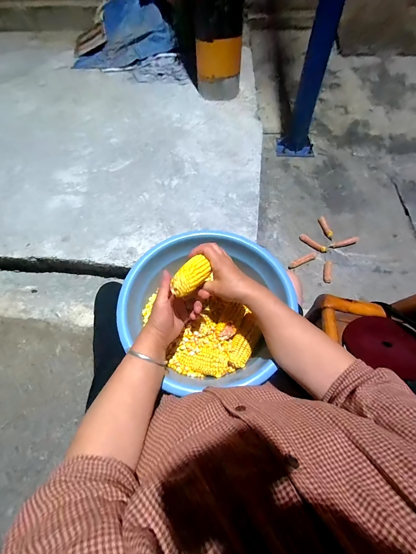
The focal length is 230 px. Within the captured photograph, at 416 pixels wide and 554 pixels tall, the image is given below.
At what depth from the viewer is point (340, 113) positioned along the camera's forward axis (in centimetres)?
195.2

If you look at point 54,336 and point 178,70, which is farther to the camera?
point 178,70

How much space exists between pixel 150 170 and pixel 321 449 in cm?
153.8

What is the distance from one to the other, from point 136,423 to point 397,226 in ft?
5.593

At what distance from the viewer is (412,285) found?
112.7 cm

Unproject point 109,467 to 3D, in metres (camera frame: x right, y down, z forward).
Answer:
(-0.106, 0.207, 0.254)

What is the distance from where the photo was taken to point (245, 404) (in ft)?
0.993

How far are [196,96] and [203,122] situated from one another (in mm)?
351

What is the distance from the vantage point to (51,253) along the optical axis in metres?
1.088

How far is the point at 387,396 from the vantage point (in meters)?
0.295

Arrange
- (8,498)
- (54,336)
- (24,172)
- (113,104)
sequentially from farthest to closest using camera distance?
(113,104) → (24,172) → (54,336) → (8,498)

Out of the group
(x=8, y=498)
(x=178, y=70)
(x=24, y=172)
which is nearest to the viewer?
(x=8, y=498)

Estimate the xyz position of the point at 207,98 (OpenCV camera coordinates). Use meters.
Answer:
(-0.001, -1.453, 1.912)

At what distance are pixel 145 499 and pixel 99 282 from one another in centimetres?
108.6

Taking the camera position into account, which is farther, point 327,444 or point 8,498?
point 8,498

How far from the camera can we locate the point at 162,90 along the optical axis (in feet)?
6.362

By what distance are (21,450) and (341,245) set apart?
1607 millimetres

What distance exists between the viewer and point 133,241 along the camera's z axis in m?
1.120

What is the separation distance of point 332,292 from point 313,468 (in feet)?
3.411

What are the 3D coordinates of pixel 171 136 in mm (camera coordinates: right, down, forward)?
(-259, -1002, 1669)

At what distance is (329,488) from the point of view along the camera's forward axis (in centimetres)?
19.1

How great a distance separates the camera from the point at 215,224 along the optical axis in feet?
3.930

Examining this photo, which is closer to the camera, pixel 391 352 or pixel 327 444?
pixel 327 444
